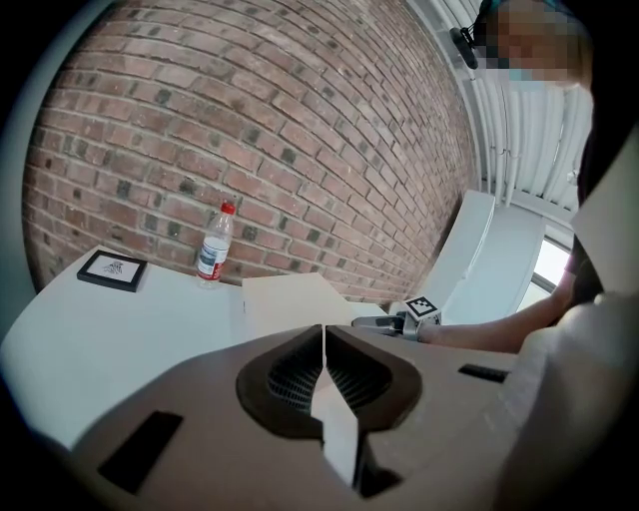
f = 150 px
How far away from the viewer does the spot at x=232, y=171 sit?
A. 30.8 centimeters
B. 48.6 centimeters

A

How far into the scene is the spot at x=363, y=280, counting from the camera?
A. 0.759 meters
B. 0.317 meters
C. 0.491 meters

A

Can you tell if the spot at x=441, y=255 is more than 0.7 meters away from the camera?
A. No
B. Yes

B

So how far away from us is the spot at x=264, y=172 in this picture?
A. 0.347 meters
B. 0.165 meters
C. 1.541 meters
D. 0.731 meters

A

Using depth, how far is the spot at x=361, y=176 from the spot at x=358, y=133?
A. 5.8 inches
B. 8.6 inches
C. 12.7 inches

A

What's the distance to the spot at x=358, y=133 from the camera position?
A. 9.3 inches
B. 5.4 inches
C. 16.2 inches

C

